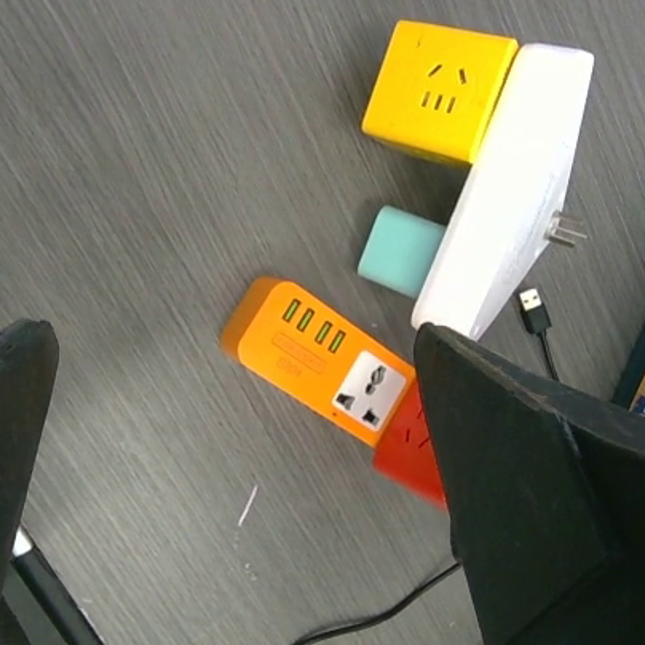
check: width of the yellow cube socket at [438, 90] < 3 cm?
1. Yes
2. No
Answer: 2
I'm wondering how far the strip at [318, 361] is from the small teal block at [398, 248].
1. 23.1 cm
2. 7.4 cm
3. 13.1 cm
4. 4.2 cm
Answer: 2
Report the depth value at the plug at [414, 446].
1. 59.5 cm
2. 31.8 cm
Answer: 2
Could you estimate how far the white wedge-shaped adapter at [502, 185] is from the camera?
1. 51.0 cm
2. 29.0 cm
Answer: 2
